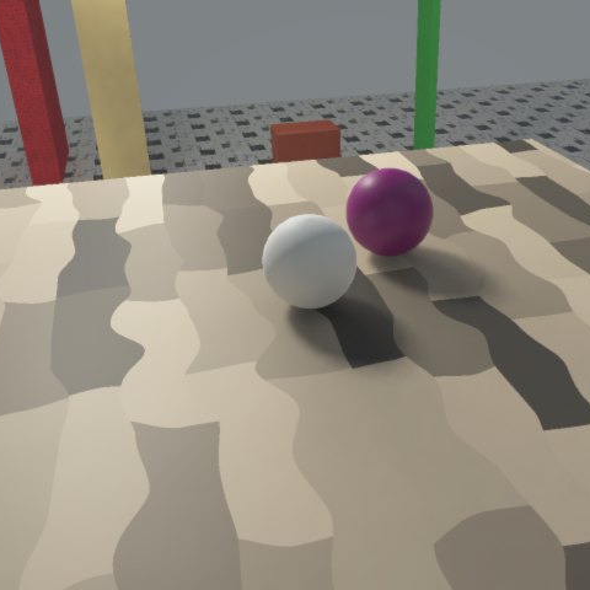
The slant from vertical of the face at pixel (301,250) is 39°.
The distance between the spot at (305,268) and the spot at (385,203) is 106 millimetres.
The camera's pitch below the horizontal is 28°.
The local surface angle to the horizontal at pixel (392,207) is 62°.
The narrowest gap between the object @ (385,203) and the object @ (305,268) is 37 millimetres.
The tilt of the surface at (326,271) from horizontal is 78°.
